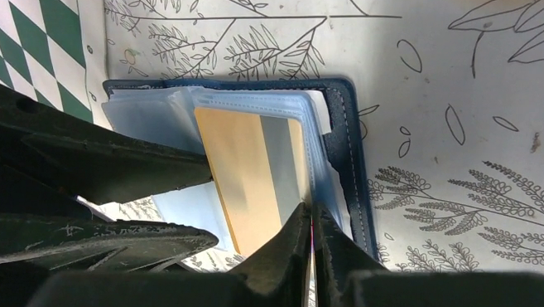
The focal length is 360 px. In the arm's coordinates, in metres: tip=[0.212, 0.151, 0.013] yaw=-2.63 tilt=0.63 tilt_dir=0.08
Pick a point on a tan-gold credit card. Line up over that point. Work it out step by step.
Tan-gold credit card: pixel (252, 143)
Spot straight below the gripper: (324, 196)
Offset right in the picture ≈ -0.026 m
Offset up in the picture ≈ 0.025 m
Picture right, in the arm's axes = (cos(yaw), sin(yaw)) = (cos(-2.63), sin(-2.63)) = (-0.872, -0.490)
Picture up, in the arm's axes = (-sin(yaw), cos(yaw)) = (0.490, -0.872)
Move = offset right × picture right + offset up × picture up = -0.026 × (-0.872, -0.490) + 0.025 × (0.490, -0.872) = (0.035, -0.009) m
Goal = tip + move = (0.212, 0.151) + (0.035, -0.009) = (0.247, 0.142) m
Distance to move = √(0.035² + (-0.009)²) = 0.036 m
Lined up already (within 0.02 m)? 0.036 ≥ 0.02, so no
